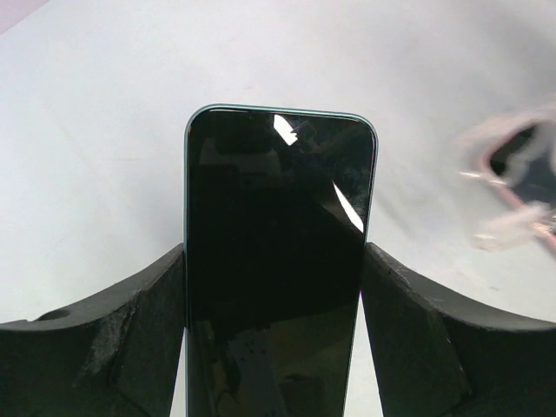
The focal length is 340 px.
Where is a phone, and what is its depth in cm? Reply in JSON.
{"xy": [279, 178], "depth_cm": 12.5}
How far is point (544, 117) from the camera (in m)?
0.288
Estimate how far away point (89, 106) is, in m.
0.325
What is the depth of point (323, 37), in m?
0.324
